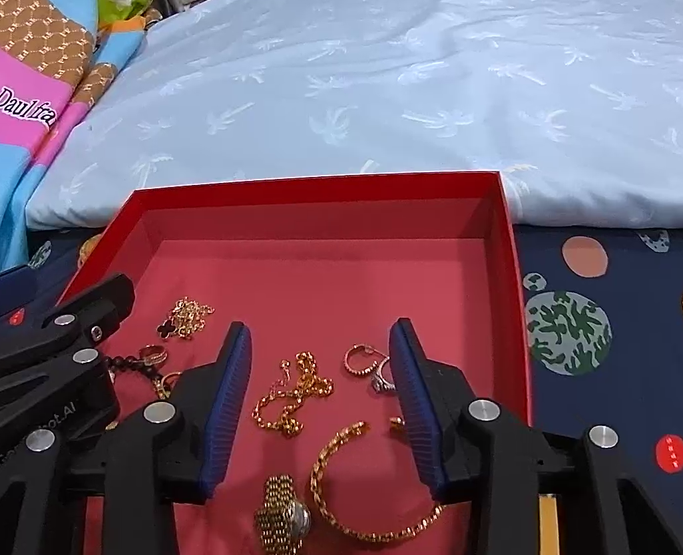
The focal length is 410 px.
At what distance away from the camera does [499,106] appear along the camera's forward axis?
0.273 meters

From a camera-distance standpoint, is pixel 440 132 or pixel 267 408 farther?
pixel 440 132

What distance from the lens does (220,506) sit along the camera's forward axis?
0.540 ft

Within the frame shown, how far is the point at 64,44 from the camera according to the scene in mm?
419

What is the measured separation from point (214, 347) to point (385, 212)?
0.410 feet

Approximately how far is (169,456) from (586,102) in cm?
34.4

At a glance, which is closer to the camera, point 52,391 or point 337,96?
point 52,391

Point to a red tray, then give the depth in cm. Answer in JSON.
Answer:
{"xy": [311, 194], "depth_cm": 23.6}

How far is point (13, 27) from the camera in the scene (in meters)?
0.367

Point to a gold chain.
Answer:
(295, 394)

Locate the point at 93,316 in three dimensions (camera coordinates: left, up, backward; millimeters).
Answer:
(84, -15, -123)

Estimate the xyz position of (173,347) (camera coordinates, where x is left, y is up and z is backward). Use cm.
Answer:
(9.8, -4.3, -22.8)

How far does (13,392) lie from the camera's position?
0.073 m

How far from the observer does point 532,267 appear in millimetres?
219

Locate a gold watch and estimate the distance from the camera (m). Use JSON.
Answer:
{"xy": [281, 520], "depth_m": 0.139}

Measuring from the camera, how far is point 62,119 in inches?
15.32

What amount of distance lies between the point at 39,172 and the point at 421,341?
1.326ft

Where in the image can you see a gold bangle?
[365, 490]

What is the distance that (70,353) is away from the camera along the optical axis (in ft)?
0.301

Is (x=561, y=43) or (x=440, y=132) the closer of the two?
(x=440, y=132)

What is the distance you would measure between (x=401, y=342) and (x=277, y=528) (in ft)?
0.304
